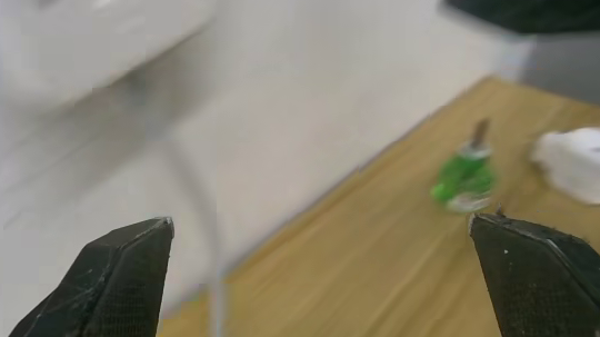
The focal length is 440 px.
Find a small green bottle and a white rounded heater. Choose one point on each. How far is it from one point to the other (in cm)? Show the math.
Small green bottle: pixel (465, 175), depth ≈ 35.7 cm
White rounded heater: pixel (592, 161), depth ≈ 36.1 cm
Difference in the image plane ≈ 11.1 cm
Depth difference = 36.1 - 35.7 = 0.4 cm
Total distance = sqrt(difference in the image plane^2 + depth difference^2) = sqrt(11.1^2 + 0.4^2) = 11.1 cm
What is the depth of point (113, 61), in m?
0.146
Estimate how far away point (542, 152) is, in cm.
39.0
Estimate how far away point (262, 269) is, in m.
0.317
